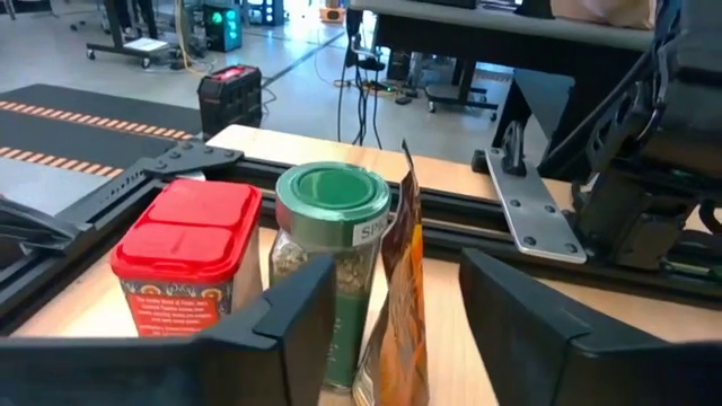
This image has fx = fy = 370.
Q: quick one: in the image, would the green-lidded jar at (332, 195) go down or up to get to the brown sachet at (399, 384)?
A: down
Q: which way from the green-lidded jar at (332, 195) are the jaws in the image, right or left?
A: right
